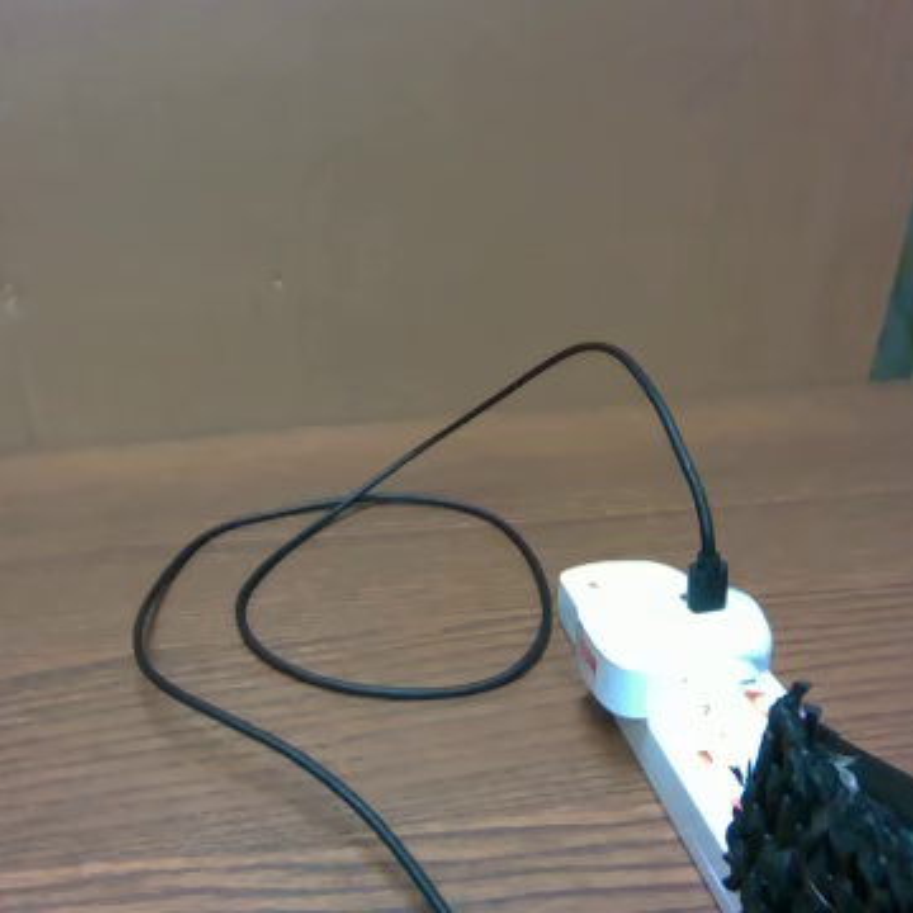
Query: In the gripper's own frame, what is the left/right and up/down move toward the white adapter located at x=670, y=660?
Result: right: 11.5 cm, down: 12.4 cm
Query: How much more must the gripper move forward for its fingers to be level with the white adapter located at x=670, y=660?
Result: ~17.2 cm
